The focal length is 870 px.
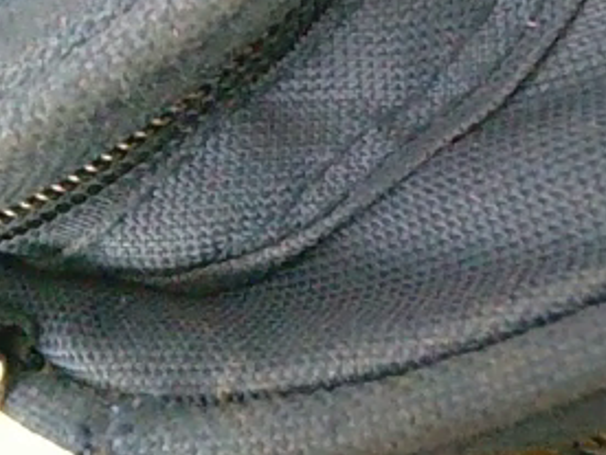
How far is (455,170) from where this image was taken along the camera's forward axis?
0.077 metres

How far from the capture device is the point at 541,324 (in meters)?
0.069

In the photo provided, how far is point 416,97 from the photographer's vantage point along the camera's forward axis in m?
0.081

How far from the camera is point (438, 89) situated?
0.080 m

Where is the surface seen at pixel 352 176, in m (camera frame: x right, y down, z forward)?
(0.005, -0.005, 0.081)

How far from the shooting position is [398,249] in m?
0.078

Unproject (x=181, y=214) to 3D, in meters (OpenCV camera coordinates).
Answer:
(-0.012, -0.001, 0.086)

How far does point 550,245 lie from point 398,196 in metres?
0.015

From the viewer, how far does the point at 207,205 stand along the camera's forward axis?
0.085m

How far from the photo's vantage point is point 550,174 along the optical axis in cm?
7.2

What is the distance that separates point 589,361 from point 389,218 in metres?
0.022

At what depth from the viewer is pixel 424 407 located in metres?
0.069

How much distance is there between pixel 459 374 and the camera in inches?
2.73

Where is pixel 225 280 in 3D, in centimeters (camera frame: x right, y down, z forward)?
(-0.7, 0.5, 8.5)
